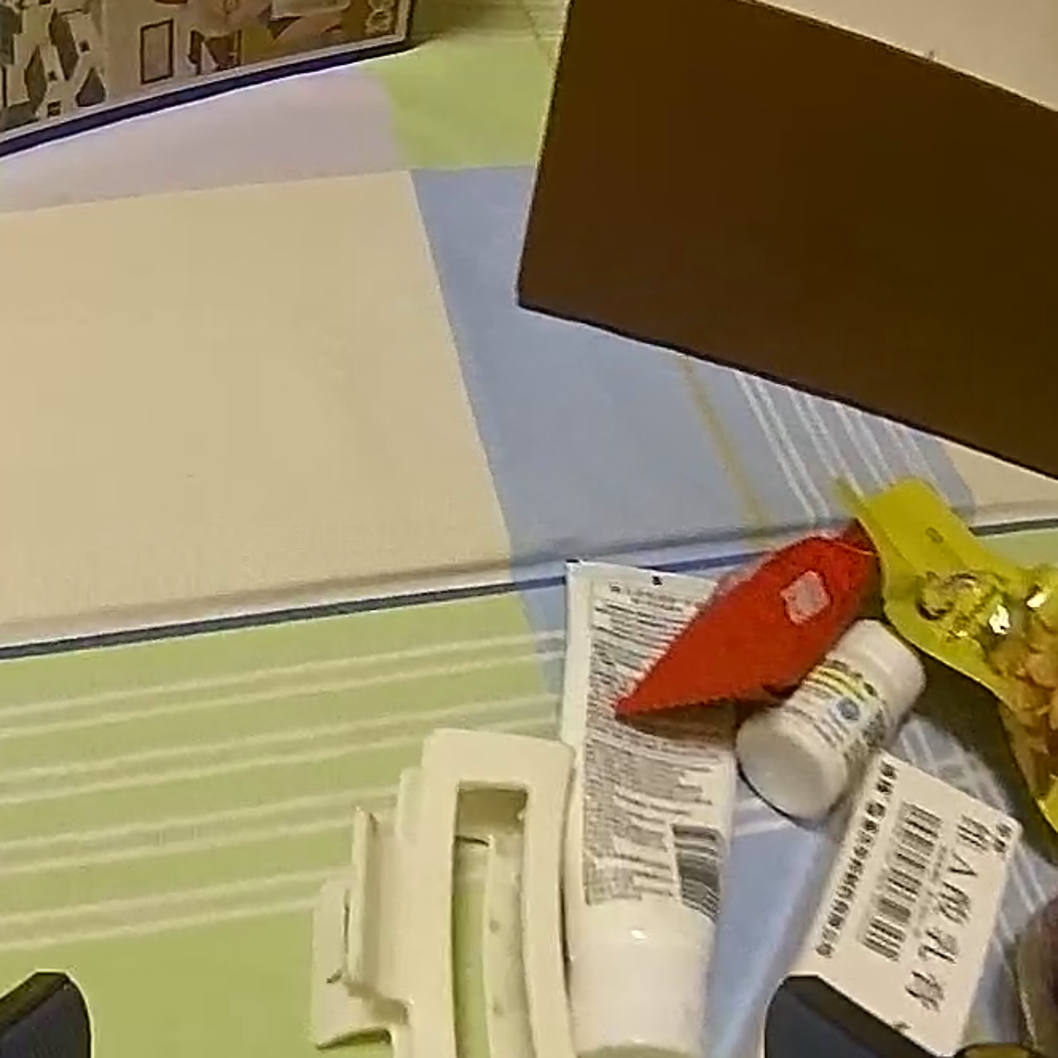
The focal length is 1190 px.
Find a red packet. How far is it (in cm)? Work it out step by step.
Position in the image: (756, 633)
Opposite edges: (712, 595), (799, 683)
Size in the image = √((799 − 712)² + (683 − 595)²) = 124 px
Real size ≈ 2.8 cm
Depth = focal length × real size ÷ size in the image = 1190 × 2.8 ÷ 124 = 26.9 cm
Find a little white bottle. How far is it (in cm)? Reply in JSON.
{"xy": [835, 713], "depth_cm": 25.5}
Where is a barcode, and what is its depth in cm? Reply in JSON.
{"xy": [897, 878], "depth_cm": 23.4}
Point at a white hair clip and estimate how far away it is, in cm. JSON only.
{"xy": [477, 952], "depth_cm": 22.1}
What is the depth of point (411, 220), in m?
0.365
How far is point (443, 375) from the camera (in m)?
0.330
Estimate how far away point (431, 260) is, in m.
0.356
